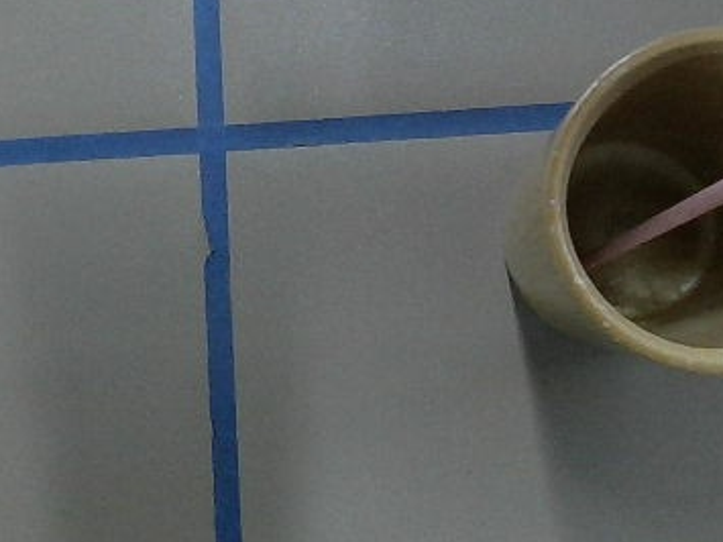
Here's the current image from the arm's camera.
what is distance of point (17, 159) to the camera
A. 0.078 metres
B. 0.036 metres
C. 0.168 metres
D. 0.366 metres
D. 0.366 metres
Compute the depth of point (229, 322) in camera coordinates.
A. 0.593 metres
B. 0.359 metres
B. 0.359 metres
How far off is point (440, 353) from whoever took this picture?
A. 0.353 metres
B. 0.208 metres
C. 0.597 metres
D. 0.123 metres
A. 0.353 metres
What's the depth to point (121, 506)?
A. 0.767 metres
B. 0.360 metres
B. 0.360 metres
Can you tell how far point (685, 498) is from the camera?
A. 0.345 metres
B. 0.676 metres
A. 0.345 metres
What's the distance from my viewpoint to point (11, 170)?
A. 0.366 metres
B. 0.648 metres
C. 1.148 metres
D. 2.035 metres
A. 0.366 metres
